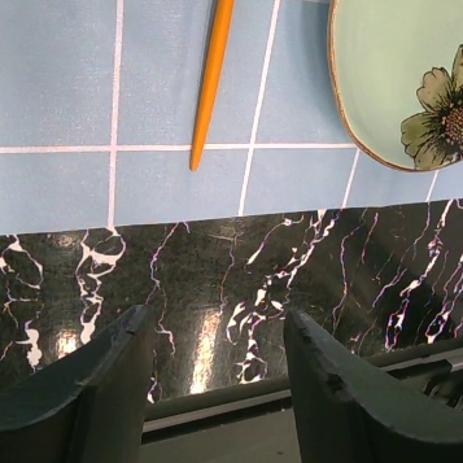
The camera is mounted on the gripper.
Which side should I shove the pale green flower-printed plate at (450, 27) from, right or left, so it slides out of the frame across the more distant side edge? Right
Which way should the gripper drift, right or left, to bump into the pale green flower-printed plate at (450, 27)? Right
